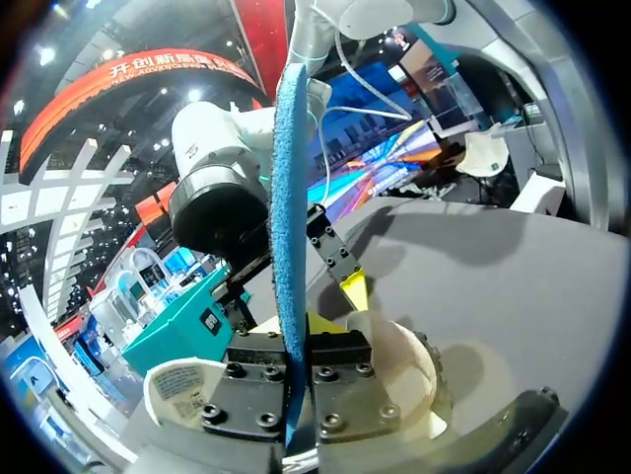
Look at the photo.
What's the depth of the surface at (x=162, y=232) in this frame?
a. 5606 mm
b. 3256 mm
Answer:
a
depth from camera for the surface at (x=398, y=271)
a. 226 mm
b. 160 mm
c. 447 mm
d. 318 mm
Answer:
d
Find the depth of the surface at (x=365, y=348).
a. 45 mm
b. 28 mm
c. 118 mm
d. 73 mm
Answer:
d
Say how far the surface at (x=398, y=271) is from the surface at (x=162, y=232).
a. 5119 mm
b. 7221 mm
Answer:
b
I'd like the distance from the camera to the surface at (x=133, y=187).
a. 4996 mm
b. 3188 mm
Answer:
a
Tell me the distance from the viewpoint to the surface at (x=363, y=214).
a. 372 mm
b. 263 mm
c. 527 mm
d. 748 mm
Answer:
d
